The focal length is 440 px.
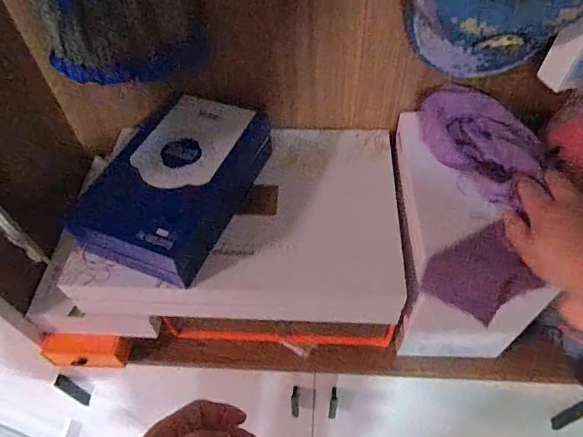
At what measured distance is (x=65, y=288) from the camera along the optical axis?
0.47 meters

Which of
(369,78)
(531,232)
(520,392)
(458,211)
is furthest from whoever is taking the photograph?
(520,392)

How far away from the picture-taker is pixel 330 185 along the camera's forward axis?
21.21 inches

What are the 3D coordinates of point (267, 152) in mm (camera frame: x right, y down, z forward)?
(-30, -83, 559)

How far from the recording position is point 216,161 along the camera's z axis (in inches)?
18.84

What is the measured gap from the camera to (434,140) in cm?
52.0

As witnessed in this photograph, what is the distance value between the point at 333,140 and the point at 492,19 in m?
0.25

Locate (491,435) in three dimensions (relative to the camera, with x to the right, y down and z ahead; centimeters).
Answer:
(57.3, 62.2, 127.0)

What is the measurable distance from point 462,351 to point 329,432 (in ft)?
2.76

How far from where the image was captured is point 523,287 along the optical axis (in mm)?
414

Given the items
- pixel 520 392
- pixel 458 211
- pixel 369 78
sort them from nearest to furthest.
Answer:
pixel 458 211 → pixel 369 78 → pixel 520 392

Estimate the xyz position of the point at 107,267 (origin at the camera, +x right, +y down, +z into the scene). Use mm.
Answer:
(-196, 52, 473)

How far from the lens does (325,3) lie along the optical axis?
46.0 centimetres

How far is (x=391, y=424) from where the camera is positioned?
1293mm

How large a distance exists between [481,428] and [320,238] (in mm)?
1104

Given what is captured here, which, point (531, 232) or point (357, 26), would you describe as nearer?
point (531, 232)

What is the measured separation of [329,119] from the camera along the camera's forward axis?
580 millimetres

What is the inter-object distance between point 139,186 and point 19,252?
0.533 ft

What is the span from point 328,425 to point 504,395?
0.52 m

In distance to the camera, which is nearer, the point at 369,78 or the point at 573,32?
the point at 573,32

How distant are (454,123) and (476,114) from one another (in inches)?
1.02

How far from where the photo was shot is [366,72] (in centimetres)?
52.5

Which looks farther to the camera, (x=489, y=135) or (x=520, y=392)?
(x=520, y=392)
